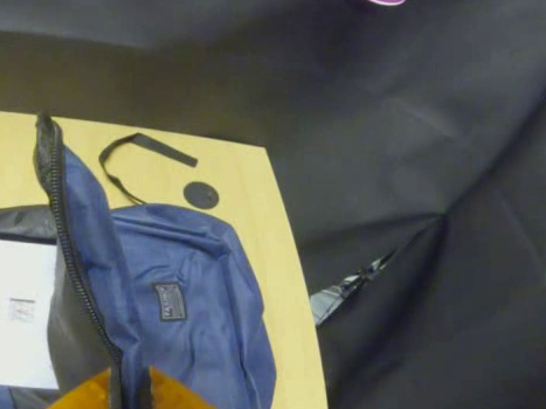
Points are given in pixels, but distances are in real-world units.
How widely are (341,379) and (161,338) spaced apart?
81.2 centimetres

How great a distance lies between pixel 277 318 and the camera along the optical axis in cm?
49.7

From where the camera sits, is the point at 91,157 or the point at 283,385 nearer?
the point at 283,385

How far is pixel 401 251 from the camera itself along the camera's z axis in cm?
90.7

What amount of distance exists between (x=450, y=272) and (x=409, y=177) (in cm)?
23.1

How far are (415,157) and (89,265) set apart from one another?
66.8 cm

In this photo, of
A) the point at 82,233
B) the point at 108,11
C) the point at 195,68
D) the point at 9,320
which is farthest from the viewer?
the point at 195,68

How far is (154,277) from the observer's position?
1.236 feet

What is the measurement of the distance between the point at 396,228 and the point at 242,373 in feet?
1.916

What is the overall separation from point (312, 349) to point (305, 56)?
1.507 feet

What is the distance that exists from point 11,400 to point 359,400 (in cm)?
84.9

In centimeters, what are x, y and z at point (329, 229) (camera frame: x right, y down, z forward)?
(12.8, 5.8, 85.8)

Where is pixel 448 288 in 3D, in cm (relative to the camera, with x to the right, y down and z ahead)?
(38.0, 17.3, 72.6)

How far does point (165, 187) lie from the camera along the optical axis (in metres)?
0.556

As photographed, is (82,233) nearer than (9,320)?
Yes

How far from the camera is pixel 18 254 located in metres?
0.354

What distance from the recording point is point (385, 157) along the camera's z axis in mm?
698

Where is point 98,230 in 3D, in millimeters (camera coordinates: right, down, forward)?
(-65, 11, 135)

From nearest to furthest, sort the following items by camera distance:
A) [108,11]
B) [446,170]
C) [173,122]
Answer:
1. [108,11]
2. [173,122]
3. [446,170]

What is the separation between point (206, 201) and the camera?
569mm

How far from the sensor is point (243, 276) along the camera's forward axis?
0.434 meters

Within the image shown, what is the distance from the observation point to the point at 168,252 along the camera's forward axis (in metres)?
0.405
